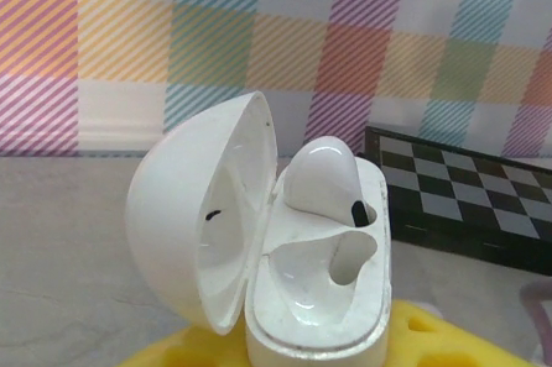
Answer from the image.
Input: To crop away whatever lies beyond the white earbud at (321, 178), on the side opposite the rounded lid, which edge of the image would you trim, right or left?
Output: Right
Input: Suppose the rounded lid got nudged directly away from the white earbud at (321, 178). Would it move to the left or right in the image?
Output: Left
